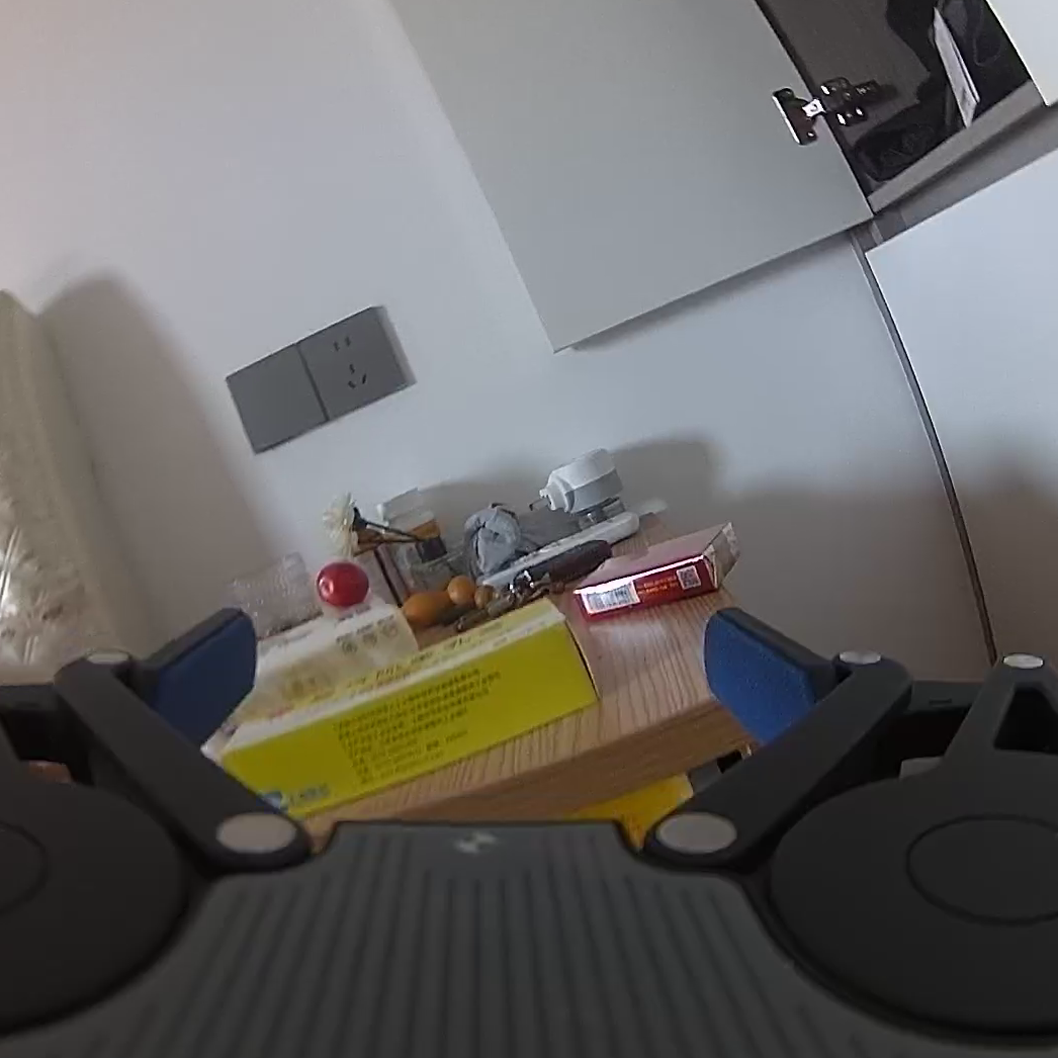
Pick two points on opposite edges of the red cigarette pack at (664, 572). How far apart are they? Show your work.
Real span ≈ 9.0 cm
Endpoints: (578, 598), (736, 552)
Span in the image = √((736 - 578)² + (598 - 552)²) = 165 px
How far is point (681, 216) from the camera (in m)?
0.657
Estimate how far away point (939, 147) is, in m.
0.519
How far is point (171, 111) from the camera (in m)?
0.731
